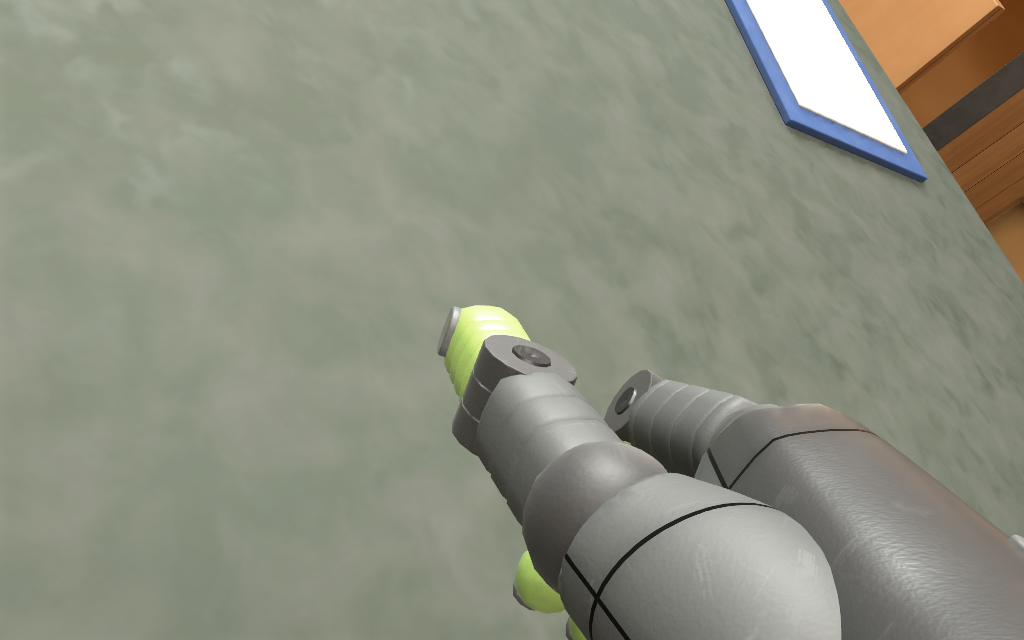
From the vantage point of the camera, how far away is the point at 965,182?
65.82 inches

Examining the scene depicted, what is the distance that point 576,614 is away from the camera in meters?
0.114

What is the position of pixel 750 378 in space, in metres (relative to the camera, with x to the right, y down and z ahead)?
(0.179, 0.044, 0.687)

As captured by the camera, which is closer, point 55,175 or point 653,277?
point 55,175

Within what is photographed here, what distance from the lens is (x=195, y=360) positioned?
42.2 centimetres

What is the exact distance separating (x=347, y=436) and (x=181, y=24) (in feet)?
0.882

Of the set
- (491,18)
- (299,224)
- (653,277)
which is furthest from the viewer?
(491,18)

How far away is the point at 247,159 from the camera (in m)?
0.507

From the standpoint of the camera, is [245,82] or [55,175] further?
[245,82]

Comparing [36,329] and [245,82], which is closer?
[36,329]

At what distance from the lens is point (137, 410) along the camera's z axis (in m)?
0.393

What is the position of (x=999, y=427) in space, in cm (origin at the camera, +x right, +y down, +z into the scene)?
(48.0, 10.6, 90.2)

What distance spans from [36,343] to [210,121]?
0.175m

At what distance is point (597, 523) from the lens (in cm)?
11.4

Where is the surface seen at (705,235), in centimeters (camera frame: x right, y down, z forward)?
(16.1, -7.0, 76.3)

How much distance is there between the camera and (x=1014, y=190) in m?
1.793

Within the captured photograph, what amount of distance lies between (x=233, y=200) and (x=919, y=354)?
678 mm

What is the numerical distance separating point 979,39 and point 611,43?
54.38 inches

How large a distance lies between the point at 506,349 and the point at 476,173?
0.483m

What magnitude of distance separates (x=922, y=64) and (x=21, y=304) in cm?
154.1

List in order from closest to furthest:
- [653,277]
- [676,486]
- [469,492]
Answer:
[676,486], [469,492], [653,277]

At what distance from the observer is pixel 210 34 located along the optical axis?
1.783 ft

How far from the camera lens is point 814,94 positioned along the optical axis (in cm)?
106.0
